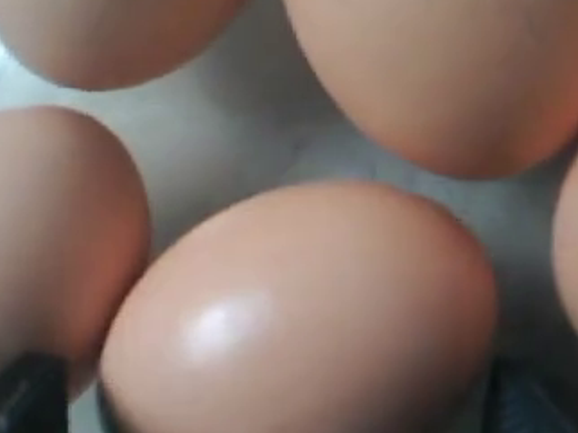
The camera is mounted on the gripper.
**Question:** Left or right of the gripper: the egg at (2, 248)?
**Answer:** left

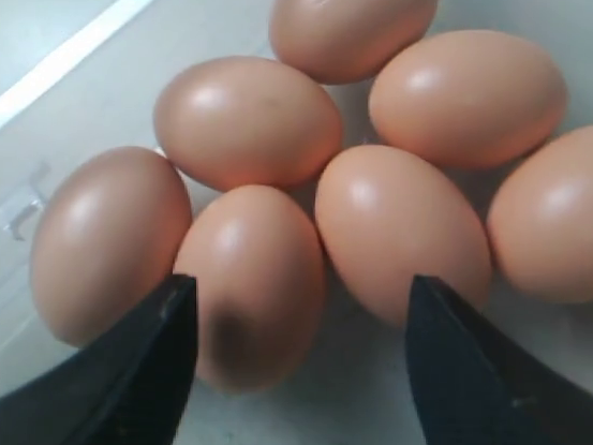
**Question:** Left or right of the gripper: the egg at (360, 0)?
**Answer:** right

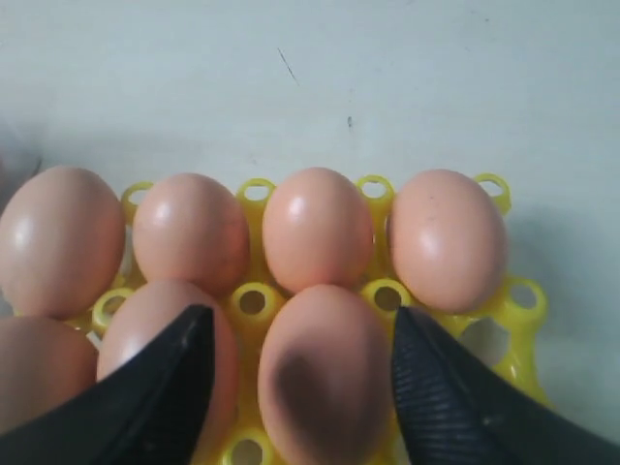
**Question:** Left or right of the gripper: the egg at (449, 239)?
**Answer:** right

